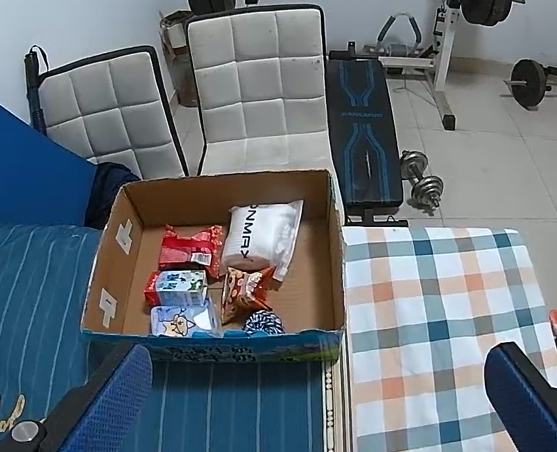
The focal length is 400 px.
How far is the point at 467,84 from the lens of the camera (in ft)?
7.008

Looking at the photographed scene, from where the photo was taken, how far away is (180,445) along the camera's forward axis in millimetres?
468

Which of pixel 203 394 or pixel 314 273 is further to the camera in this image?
pixel 314 273

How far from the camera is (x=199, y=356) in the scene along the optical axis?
0.507m

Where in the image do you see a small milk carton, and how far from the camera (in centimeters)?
[182,286], 56.6 centimeters

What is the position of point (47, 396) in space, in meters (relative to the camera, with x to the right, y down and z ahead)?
(-0.364, 0.259, 0.510)

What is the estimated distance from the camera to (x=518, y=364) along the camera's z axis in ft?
0.290

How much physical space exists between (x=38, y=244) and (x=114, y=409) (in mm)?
718

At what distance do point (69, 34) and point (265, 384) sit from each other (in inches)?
48.68

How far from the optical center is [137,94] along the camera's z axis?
1.018 meters

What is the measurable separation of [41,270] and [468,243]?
74.9 cm

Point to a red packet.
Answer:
(189, 247)

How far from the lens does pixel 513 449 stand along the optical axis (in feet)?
1.331

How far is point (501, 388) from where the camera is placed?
0.093 m

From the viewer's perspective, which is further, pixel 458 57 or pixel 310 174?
pixel 458 57

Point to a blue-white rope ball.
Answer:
[264,324]

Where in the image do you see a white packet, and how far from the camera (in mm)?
(264, 234), 588 mm

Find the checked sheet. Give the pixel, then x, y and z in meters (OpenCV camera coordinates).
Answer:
(438,375), at (0.213, 0.204, 0.490)

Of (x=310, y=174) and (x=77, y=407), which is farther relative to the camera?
(x=310, y=174)

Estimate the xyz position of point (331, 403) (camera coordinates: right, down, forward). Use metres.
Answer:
(0.066, 0.233, 0.488)

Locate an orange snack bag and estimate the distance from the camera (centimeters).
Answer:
(245, 290), 53.4 centimeters

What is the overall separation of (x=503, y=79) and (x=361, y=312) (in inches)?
91.08

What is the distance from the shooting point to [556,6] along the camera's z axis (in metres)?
1.714
